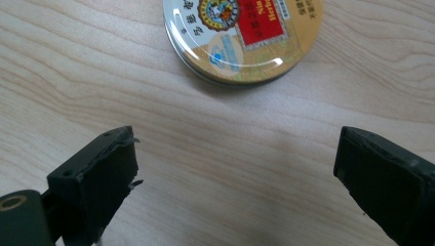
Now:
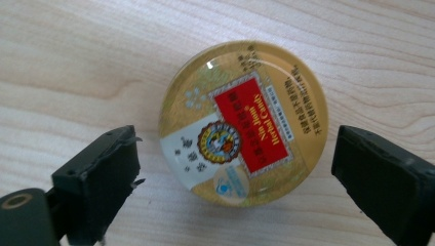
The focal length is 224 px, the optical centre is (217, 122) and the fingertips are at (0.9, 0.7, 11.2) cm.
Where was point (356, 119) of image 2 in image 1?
[349, 45]
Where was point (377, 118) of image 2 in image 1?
[369, 48]
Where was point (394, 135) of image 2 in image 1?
[385, 68]
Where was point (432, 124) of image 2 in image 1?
[421, 62]
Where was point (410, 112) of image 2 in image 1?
[400, 47]
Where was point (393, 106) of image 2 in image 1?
[383, 38]
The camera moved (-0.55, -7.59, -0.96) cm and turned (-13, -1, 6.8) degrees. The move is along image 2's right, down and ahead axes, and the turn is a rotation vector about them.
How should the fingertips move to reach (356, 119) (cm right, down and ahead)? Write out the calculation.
Match in image 1: (349, 45)
Lens distortion: small
With the camera's turn undone = (349, 45) rotated by (13, 1, -6.8) degrees = (357, -37)
Shift in y = -37 - 119 = -156 px
Pixels from centre = -37 - 122 = -159 px
Depth = (focal length * move down - pixels from centre * move ahead) / shift = (224 * (-7.59) - (-159) * (-0.96)) / (-156) = (-1700.16 - 152.64) / (-156) = -1852.8 / (-156) = 11.9 cm
Right of the camera = (x - centre x) * depth / focal length = (356 - 217) * 11.9 / 224 = 7.4 cm
Down from the camera = (y - centre y) * depth / focal length = (119 - 122) * 11.9 / 224 = -0.2 cm
From the fingertips = (right, down, depth) - fingertips = (7.4, -0.2, 11.9) - (0.9, 0.7, 11.2) = (6.5, -0.9, 0.7) cm
Between the fingers? no
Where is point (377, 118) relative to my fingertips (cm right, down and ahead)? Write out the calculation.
Match in image 1: (369, 48)
Lens distortion: small
With the camera's turn undone = (369, 48) rotated by (13, 1, -6.8) degrees = (380, -37)
Shift in y = -37 - 118 = -155 px
Pixels from centre = -37 - 122 = -159 px
Depth = (focal length * move down - pixels from centre * move ahead) / shift = (224 * (-7.59) - (-159) * (-0.96)) / (-155) = (-1700.16 - 152.64) / (-155) = -1852.8 / (-155) = 12.0 cm
Right of the camera = (x - centre x) * depth / focal length = (377 - 217) * 12.0 / 224 = 8.6 cm
Down from the camera = (y - centre y) * depth / focal length = (118 - 122) * 12.0 / 224 = -0.2 cm
From the fingertips = (right, down, depth) - fingertips = (8.6, -0.2, 12.0) - (0.9, 0.7, 11.2) = (7.7, -0.9, 0.8) cm
Between the fingers? no
